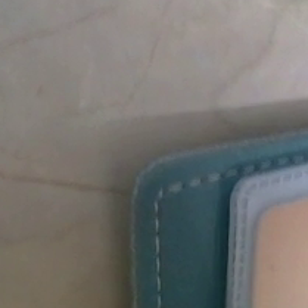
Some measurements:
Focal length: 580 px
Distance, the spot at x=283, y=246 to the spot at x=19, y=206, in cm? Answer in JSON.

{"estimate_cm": 4.0}

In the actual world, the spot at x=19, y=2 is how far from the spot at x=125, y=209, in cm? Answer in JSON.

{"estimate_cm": 3.0}

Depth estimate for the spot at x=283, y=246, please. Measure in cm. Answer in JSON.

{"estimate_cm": 8.8}

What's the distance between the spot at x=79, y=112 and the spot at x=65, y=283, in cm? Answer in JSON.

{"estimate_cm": 2.4}

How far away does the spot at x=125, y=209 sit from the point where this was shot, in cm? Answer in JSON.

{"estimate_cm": 8.0}

